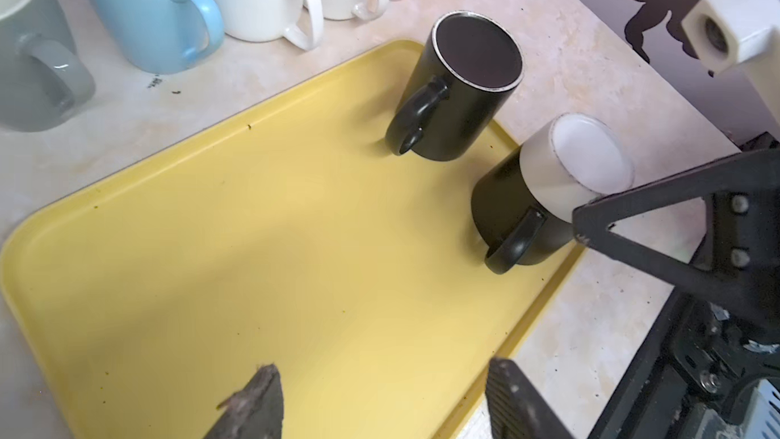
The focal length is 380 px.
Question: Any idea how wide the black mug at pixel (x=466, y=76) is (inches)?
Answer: Roughly 2.9 inches.

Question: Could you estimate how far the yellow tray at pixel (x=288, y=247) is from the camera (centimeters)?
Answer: Roughly 28.3 centimeters.

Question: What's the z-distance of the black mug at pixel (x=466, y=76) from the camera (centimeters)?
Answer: Roughly 28.0 centimeters.

